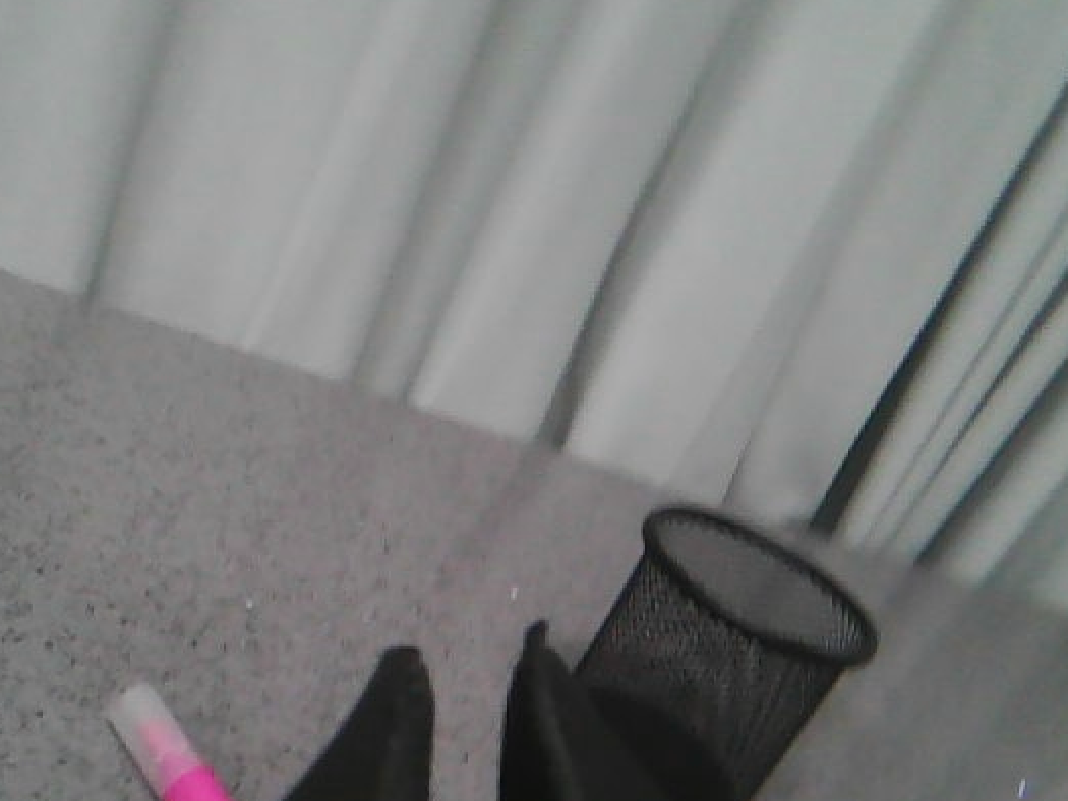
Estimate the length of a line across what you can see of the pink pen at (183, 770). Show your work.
Actual size ~ 1.5 cm
Edges: (154, 790), (199, 760)
Size in the image = sqrt((199 - 154)**2 + (790 - 760)**2) = 54 px
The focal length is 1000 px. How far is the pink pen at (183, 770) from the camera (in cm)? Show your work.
Depth = focal length * actual size / size in the image = 1000 * 1.5 / 54 = 27.8 cm
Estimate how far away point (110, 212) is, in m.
0.55
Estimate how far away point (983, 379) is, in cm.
71.9
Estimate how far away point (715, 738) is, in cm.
34.9
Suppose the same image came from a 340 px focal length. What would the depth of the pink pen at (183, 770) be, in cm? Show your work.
Depth = focal length * actual size / size in the image = 340 * 1.5 / 54 = 9.4 cm
